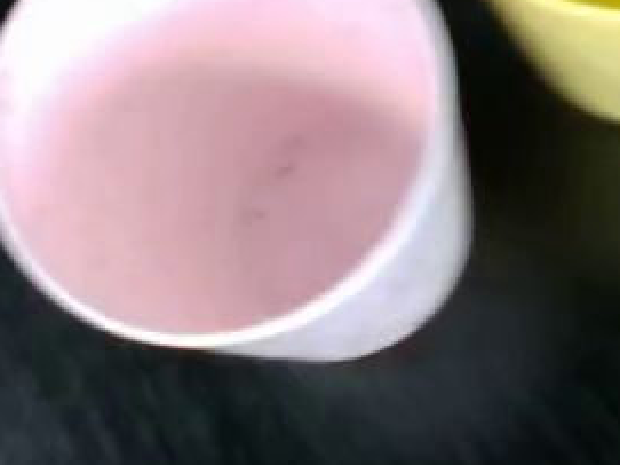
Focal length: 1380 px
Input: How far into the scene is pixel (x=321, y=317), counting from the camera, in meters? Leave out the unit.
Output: 0.225
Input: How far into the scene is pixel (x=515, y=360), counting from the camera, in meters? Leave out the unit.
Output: 0.285
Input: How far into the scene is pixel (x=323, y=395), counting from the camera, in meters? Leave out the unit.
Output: 0.294
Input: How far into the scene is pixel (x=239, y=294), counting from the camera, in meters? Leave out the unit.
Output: 0.301
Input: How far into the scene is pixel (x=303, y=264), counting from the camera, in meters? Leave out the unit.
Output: 0.300
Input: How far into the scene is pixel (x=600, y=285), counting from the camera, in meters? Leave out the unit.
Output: 0.285
